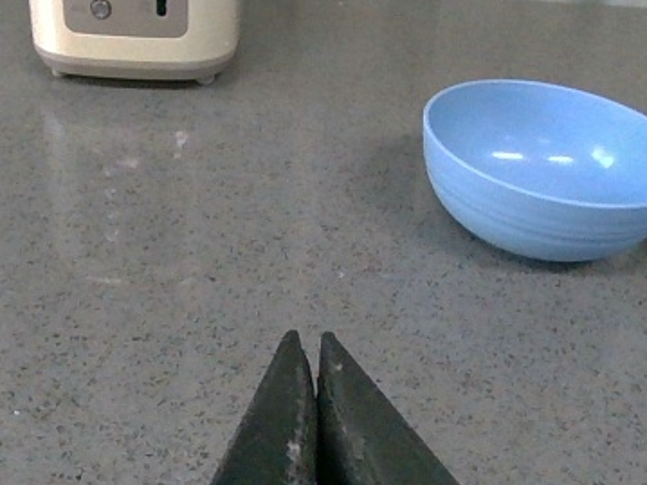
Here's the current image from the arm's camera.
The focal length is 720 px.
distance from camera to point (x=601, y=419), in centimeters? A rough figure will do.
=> Relative to the camera, point (x=601, y=419) sits at a depth of 31 cm.
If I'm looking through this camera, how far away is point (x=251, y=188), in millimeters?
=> The distance between the lens and point (x=251, y=188) is 414 mm.
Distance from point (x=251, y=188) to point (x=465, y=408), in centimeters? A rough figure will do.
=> The Euclidean distance from point (x=465, y=408) to point (x=251, y=188) measures 18 cm.
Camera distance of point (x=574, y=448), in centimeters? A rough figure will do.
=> From the lens, point (x=574, y=448) is about 29 cm away.
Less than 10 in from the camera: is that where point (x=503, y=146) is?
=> No
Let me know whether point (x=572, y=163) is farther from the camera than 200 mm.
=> Yes
